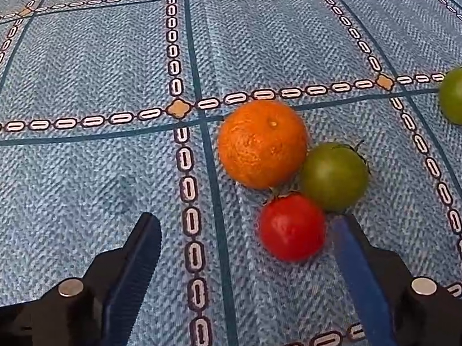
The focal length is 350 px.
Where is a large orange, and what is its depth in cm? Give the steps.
Location: (262, 143)
Endpoints: (218, 144), (306, 144)
Size in pixels = 306 − 218 = 88 px
Real size ≈ 3.7 cm
Distance = focal length × real size / size in pixels = 350 × 3.7 / 88 = 14.7 cm
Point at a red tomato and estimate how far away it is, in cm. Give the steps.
Location: (291, 224)
Endpoints: (268, 251), (315, 204)
Size in pixels = √((315 − 268)² + (251 − 204)²) = 66 px
Real size ≈ 2.5 cm
Distance = focal length × real size / size in pixels = 350 × 2.5 / 66 = 13.3 cm
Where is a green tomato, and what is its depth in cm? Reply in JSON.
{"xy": [334, 176], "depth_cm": 13.7}
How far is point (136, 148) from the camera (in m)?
0.17
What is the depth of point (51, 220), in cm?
13.5
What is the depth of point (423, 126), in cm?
18.4
